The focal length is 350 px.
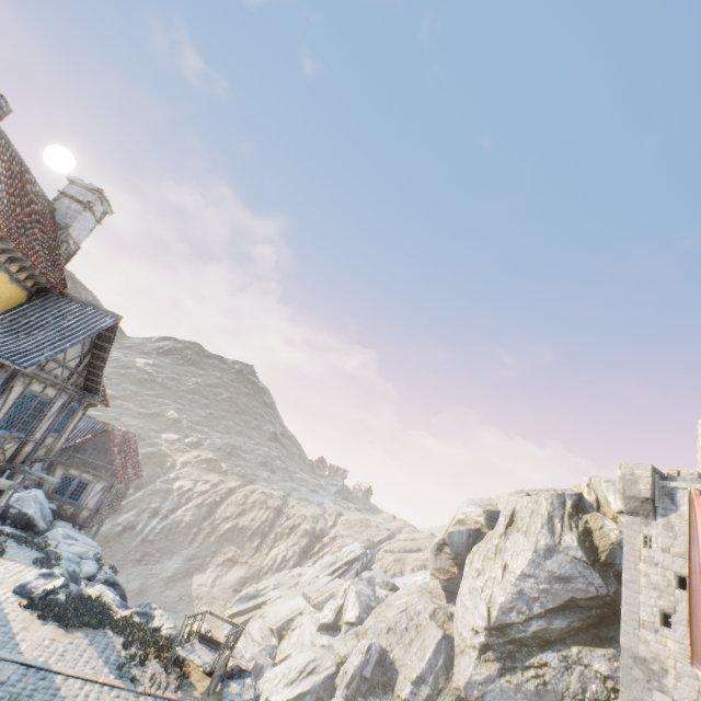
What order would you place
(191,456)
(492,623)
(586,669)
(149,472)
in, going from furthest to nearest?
(191,456) > (149,472) > (492,623) > (586,669)

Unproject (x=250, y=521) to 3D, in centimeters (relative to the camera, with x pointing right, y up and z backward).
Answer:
(-1559, -2667, -5453)

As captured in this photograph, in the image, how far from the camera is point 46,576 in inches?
533

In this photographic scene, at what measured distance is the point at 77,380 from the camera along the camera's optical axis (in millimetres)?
13484

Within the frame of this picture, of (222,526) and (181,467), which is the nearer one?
(222,526)

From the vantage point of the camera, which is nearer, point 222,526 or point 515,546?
point 515,546

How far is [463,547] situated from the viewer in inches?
1239

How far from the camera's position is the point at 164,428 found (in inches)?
2982

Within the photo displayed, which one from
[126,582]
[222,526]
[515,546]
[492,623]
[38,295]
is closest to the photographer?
[38,295]

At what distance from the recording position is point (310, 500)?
240 ft

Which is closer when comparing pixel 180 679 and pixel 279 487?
pixel 180 679

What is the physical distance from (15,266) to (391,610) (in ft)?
118

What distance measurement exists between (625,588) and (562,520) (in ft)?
18.7

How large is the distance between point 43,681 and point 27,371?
8.30 m

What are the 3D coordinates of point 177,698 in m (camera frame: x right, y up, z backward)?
(-5.21, -10.50, -10.59)

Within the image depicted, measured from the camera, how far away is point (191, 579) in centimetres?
4081

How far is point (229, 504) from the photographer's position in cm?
5703

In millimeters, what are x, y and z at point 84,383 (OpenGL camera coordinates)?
(-10674, -1343, -14086)

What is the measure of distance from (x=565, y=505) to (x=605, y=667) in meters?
8.87

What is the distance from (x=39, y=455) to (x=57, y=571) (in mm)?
4849

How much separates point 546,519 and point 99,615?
26.2 meters

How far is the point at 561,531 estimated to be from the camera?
2386 centimetres

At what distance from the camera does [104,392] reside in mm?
18656
